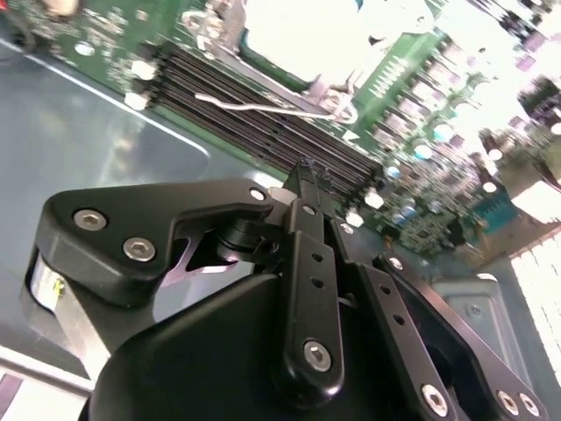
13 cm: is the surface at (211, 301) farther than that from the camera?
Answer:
no
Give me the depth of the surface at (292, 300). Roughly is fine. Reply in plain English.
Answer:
The depth of the surface at (292, 300) is 7 cm.
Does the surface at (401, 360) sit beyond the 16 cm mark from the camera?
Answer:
no
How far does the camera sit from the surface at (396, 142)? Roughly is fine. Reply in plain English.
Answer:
Measured from the camera, the surface at (396, 142) is 20 cm away.
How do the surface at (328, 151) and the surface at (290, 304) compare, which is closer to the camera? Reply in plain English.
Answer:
Of the surface at (328, 151) and the surface at (290, 304), nearest the camera position is the surface at (290, 304).
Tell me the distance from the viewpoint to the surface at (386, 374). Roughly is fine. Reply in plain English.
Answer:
In this image, the depth of the surface at (386, 374) is roughly 7 cm.
